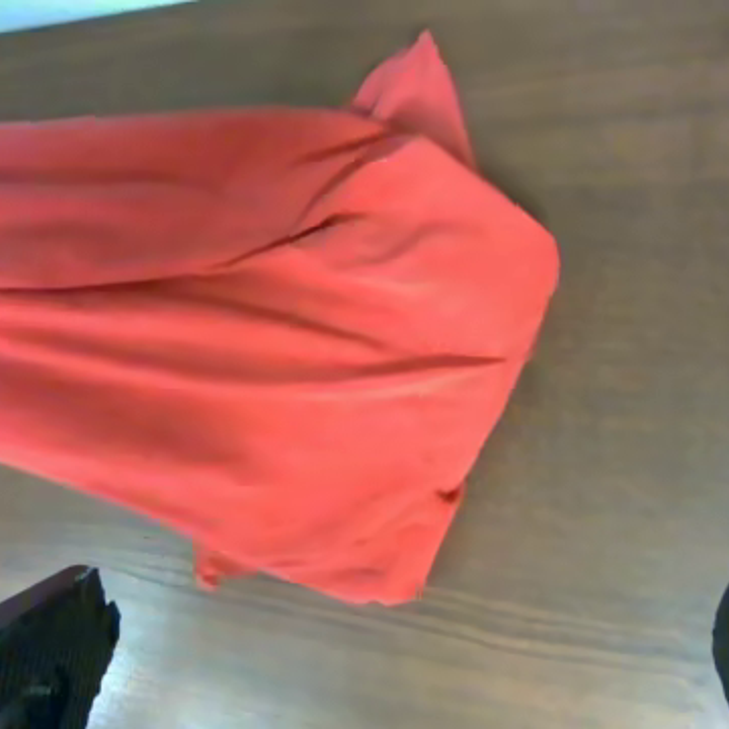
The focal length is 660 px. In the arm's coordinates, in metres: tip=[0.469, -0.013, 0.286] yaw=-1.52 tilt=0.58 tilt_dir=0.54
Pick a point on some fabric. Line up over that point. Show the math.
Fabric: at (290, 264)
Going straight down, the gripper lands at: (567, 460)
Gap right in the picture ≈ -0.150 m
Gap up in the picture ≈ 0.112 m
Picture right, in the arm's axes = (cos(yaw), sin(yaw)) = (cos(-1.52), sin(-1.52)) = (0.051, -0.999)
Picture up, in the arm's axes = (-sin(yaw), cos(yaw)) = (0.999, 0.051)
Move = gap right × picture right + gap up × picture up = -0.150 × (0.051, -0.999) + 0.112 × (0.999, 0.051) = (0.104, 0.156) m
Target = tip + move = (0.469, -0.013) + (0.104, 0.156) = (0.573, 0.143) m
Distance to move = √(0.104² + 0.156²) = 0.187 m
Lined up to begin with (within 0.02 m)? 0.187 ≥ 0.02, so no
